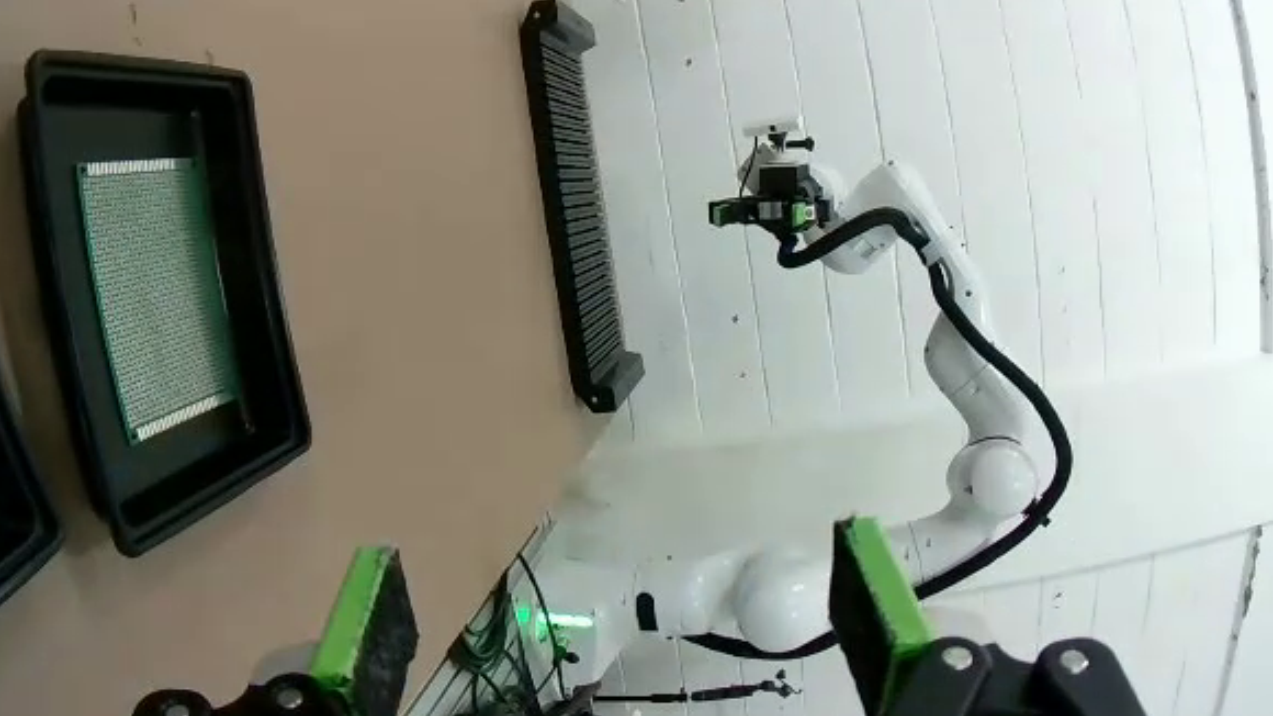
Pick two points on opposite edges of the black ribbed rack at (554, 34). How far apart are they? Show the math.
Physical size ≈ 47.4 cm
Edge pixels: (551, 1), (611, 412)
Size in the image = sqrt((611 - 551)^2 + (412 - 1)^2) = 415 px
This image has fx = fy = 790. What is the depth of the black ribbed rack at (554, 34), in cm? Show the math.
Depth = focal length * physical size / size in the image = 790 * 47.4 / 415 = 90.2 cm
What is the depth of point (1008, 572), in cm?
201.8
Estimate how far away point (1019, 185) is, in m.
1.926
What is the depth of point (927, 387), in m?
2.020
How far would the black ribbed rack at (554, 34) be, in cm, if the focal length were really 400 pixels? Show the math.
Depth = focal length * physical size / size in the image = 400 * 47.4 / 415 = 45.7 cm
